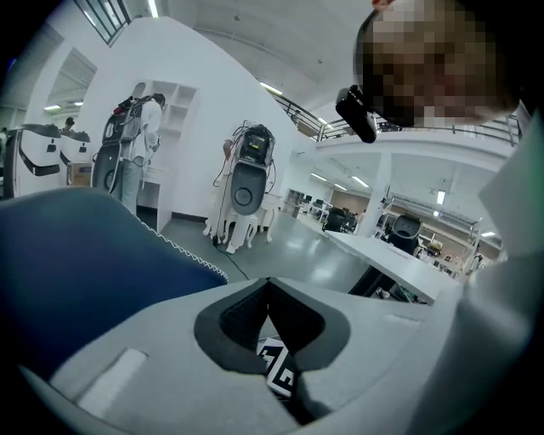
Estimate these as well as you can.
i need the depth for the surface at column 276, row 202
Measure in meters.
The camera is 1.877 meters from the surface at column 276, row 202.

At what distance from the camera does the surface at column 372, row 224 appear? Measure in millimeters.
Approximately 2292 millimeters.

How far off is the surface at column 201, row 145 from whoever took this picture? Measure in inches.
Its depth is about 61.8 inches.

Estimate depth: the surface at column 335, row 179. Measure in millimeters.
It's 5771 millimeters away.

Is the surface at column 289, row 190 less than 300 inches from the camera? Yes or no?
yes

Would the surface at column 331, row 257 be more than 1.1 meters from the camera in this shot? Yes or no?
yes

